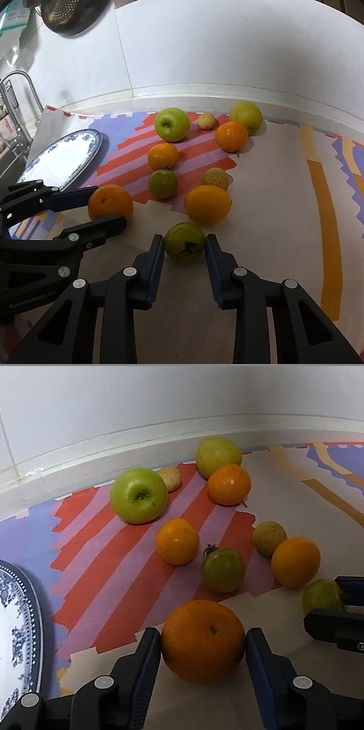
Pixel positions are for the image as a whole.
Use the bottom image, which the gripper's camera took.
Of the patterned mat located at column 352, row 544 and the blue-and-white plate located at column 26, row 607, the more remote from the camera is the patterned mat.
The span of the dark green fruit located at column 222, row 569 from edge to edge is 3 centimeters.
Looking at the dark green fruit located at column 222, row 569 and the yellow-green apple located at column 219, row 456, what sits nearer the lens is the dark green fruit.
